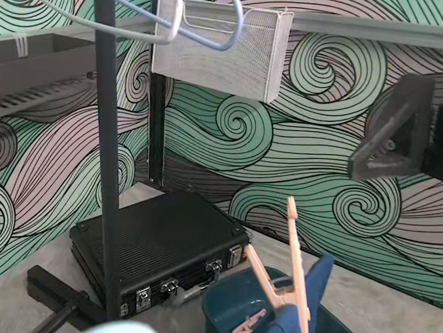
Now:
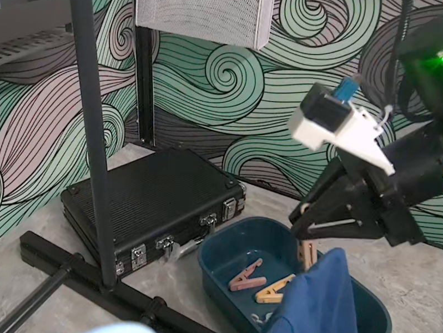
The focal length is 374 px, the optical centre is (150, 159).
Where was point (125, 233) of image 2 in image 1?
[132, 274]
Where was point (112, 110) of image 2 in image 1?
[124, 150]
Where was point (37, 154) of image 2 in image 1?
[49, 189]
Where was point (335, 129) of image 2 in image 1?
moved
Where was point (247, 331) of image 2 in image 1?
out of view
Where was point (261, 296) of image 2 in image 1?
out of view
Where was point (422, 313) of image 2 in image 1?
out of view
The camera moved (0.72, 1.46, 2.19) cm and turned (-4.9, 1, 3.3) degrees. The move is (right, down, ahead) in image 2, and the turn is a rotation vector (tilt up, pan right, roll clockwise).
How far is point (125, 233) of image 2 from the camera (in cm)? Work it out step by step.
In image 1: (132, 274)
Lens distortion: small, but non-square pixels can throw off triangulation
Depth by eye: about 62.2 cm
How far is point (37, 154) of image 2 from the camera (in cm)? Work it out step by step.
In image 1: (49, 189)
Lens distortion: small
Without the rotation = (49, 189) rotated by (4.9, -1, -3.3) degrees = (43, 163)
Disparity in y = 163 - 154 = 9 px, too small to triangulate
Depth by eye: about 76.4 cm
